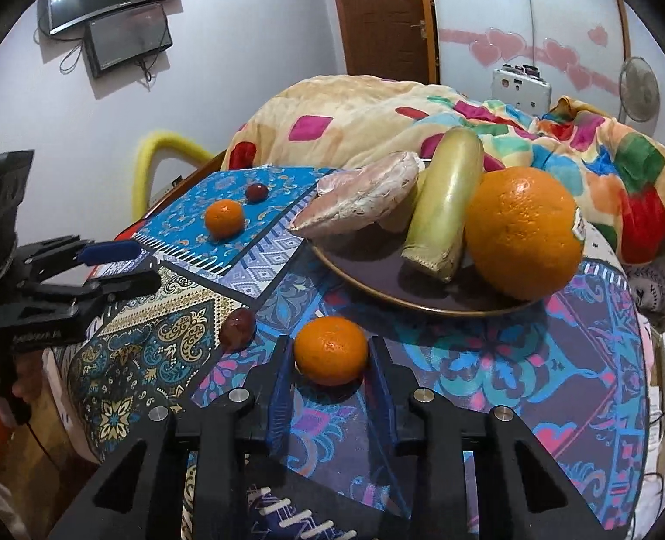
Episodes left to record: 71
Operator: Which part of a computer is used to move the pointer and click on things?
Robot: The mouse
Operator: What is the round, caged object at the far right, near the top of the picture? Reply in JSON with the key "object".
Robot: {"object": "fan"}
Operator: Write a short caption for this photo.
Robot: A robotic gripper closes in on a small citrus fruit on a patterned tablecloth.
Operator: camera distance: the big orange @ (521,232) less than the yellow-green fruit @ (445,194)? (Y/N)
Robot: Y
Operator: How far is the small tangerine @ (331,349) from me, looking through this camera (centimetres)? Roughly is fine.
Robot: The small tangerine @ (331,349) sits about 11 cm away.
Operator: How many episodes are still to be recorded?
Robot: 71 episodes
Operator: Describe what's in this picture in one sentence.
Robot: A black gripper reaches toward a small orange fruit on a table with a patterned cloth, with more food on and around a dark plate and a bed with a colourful cover behind.
